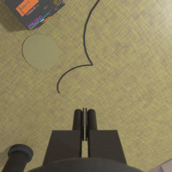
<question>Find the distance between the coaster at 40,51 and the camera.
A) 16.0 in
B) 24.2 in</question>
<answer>A) 16.0 in</answer>
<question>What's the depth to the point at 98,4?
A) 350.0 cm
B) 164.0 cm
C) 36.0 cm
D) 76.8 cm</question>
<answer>C) 36.0 cm</answer>
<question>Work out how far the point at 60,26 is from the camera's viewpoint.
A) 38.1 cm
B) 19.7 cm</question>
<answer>A) 38.1 cm</answer>
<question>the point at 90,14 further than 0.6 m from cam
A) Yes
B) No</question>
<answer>B) No</answer>
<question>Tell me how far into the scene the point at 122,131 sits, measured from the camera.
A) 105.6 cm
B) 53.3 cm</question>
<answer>B) 53.3 cm</answer>
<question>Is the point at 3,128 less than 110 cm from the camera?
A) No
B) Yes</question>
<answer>B) Yes</answer>
